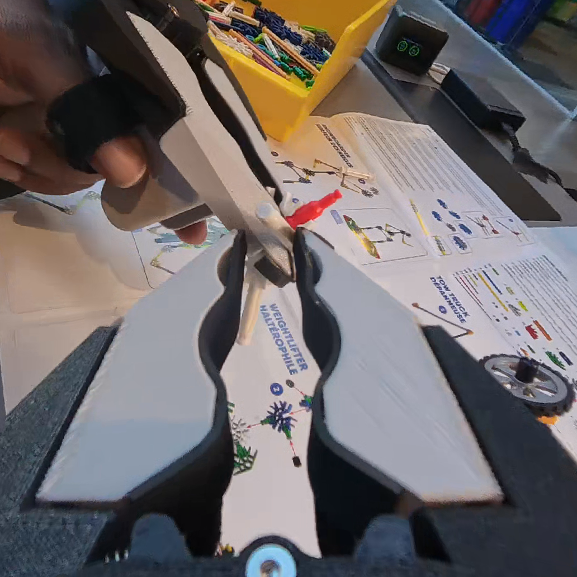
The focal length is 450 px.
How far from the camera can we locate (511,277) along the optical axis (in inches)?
14.65

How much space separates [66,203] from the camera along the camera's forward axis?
24.6 cm

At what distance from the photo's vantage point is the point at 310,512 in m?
0.19

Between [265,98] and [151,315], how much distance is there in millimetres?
284

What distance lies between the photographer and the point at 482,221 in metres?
0.41

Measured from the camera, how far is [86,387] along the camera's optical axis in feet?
0.26

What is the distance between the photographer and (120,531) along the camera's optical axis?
0.200 ft

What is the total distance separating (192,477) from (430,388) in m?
0.04

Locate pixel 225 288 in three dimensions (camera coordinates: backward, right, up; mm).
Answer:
(-106, -15, 0)

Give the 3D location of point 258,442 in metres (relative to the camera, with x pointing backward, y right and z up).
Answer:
(-0.203, -0.015, -0.069)

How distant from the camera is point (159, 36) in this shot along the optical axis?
0.511 feet

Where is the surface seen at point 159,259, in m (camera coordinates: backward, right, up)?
(-0.246, -0.072, 0.016)

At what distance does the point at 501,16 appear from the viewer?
14.241ft

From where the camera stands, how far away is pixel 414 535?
6.4 centimetres
